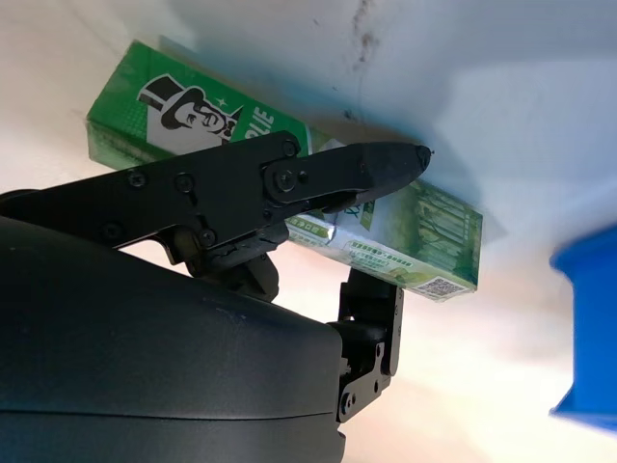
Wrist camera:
- depth of the spot at pixel <126, 177>: 7.4 centimetres.
- the spot at pixel <140, 27> camera depth: 12.5 centimetres.
- the spot at pixel <308, 87> depth from viewpoint: 13.2 centimetres.
